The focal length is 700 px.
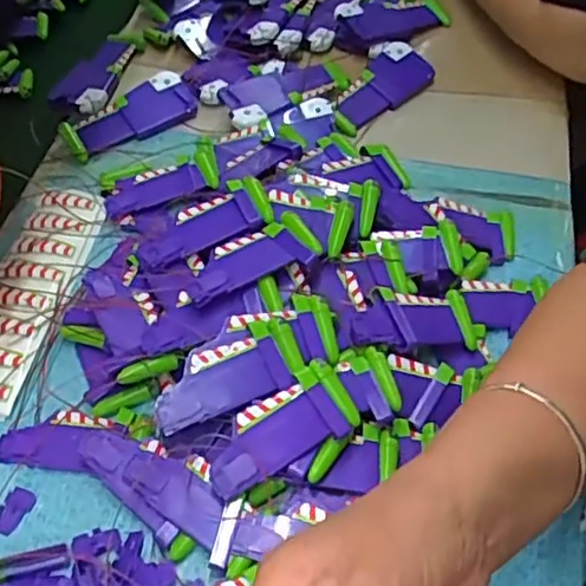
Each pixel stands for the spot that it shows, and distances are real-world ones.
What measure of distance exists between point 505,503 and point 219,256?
0.778 ft

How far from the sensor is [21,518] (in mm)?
405

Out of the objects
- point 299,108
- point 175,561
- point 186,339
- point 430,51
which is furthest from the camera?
point 430,51

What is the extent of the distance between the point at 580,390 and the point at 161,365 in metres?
0.240

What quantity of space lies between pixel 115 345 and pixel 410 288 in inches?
7.94

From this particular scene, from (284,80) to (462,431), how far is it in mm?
428

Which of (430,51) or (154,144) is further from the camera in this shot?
(430,51)

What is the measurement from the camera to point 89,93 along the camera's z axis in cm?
62.4

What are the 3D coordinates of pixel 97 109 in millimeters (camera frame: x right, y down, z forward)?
(-175, -165, 620)

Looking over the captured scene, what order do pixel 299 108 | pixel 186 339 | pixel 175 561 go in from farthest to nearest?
1. pixel 299 108
2. pixel 186 339
3. pixel 175 561

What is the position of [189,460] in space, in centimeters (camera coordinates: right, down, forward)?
(-6.0, 9.7, 40.6)

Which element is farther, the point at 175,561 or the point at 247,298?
the point at 247,298

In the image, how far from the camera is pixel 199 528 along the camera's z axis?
0.386 metres

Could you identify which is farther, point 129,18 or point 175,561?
point 129,18

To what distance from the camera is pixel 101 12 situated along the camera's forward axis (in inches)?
29.61

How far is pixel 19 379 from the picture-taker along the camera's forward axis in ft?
1.485

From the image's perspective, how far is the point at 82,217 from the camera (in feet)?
1.779

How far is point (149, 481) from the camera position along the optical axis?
1.313 feet

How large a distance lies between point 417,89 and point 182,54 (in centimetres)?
23.3

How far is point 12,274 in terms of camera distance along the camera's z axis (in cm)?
50.6

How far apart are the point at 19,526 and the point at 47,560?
3.1 cm

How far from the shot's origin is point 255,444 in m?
0.394

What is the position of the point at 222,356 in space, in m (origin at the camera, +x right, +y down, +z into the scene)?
(-0.042, 0.037, 0.413)
